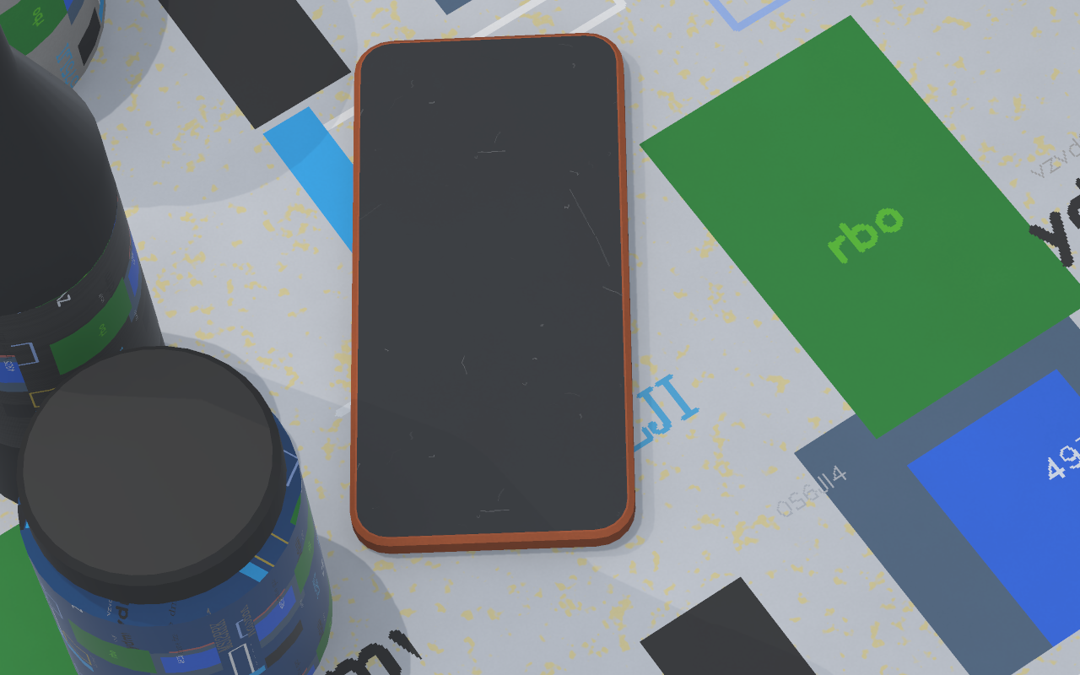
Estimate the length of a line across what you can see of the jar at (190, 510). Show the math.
Real span ≈ 7.4 cm
Endpoints: (18, 510), (310, 510)
Apparent span = 310 - 18 = 292 px
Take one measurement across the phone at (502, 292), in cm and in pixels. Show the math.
Real span ≈ 7.7 cm
Endpoints: (352, 297), (629, 289)
Apparent span = sqrt((629 - 352)^2 + (297 - 289)^2) = 277 px
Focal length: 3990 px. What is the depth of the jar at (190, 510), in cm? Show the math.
Distance from the camera = focal length * real span / apparent span = 3990 * 7.4 / 292 = 101.1 cm
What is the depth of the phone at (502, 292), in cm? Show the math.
Distance from the camera = focal length * real span / apparent span = 3990 * 7.7 / 277 = 110.9 cm
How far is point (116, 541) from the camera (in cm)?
97.0
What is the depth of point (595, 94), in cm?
112.9
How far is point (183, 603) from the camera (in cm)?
97.9
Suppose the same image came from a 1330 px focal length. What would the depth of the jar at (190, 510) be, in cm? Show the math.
Distance from the camera = focal length * real span / apparent span = 1330 * 7.4 / 292 = 33.7 cm
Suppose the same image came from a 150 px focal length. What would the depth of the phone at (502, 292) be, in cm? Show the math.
Distance from the camera = focal length * real span / apparent span = 150 * 7.7 / 277 = 4.2 cm
